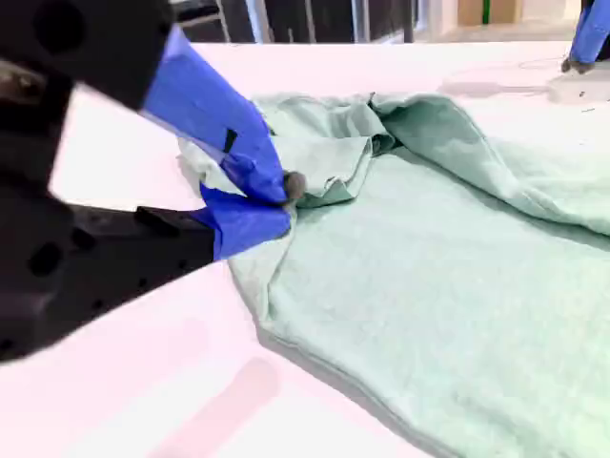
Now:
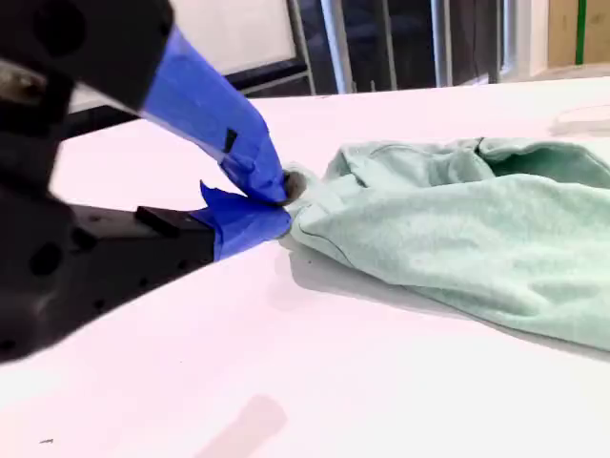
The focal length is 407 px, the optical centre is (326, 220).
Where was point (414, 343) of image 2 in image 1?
[316, 269]
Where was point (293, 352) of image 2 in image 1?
[212, 285]
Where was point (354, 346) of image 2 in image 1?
[266, 276]
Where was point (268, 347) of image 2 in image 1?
[188, 283]
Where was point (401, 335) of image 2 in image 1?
[306, 264]
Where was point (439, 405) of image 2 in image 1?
[333, 312]
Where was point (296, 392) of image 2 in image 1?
[216, 315]
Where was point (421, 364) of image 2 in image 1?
[321, 284]
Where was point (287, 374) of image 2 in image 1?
[207, 302]
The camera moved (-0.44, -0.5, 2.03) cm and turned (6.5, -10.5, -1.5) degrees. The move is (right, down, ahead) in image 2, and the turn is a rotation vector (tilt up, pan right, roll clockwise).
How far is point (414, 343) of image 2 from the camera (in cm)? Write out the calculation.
In image 1: (316, 269)
Lens distortion: too large to triangulate
Estimated depth ≈ 14.0 cm
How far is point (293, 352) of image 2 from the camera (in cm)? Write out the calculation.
In image 1: (212, 285)
Lens distortion: too large to triangulate
Estimated depth ≈ 14.6 cm
